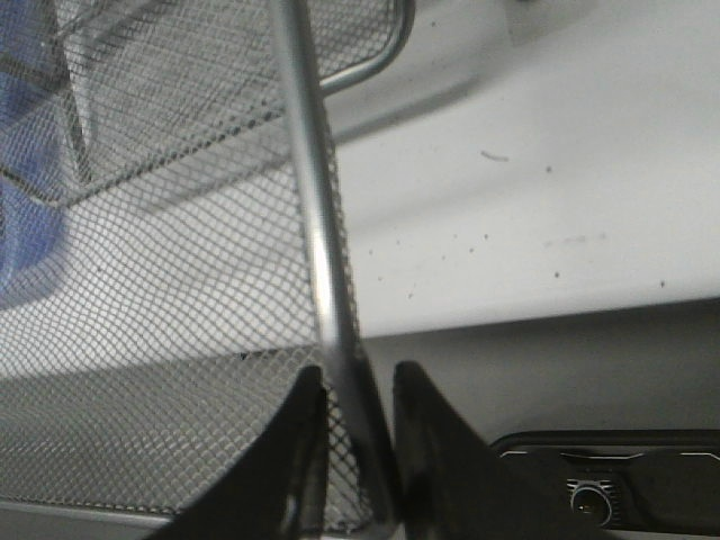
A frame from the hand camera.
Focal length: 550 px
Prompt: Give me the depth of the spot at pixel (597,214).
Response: The camera is 185mm from the spot at pixel (597,214).

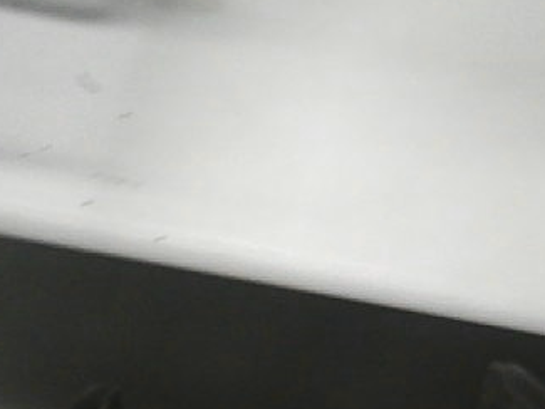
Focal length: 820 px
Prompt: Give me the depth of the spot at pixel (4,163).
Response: The camera is 323mm from the spot at pixel (4,163).

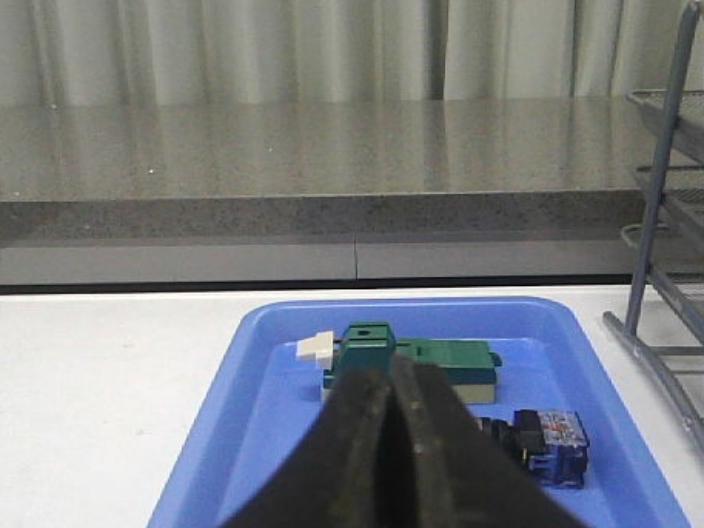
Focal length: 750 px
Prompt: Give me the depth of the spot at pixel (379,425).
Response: The camera is 103mm from the spot at pixel (379,425).

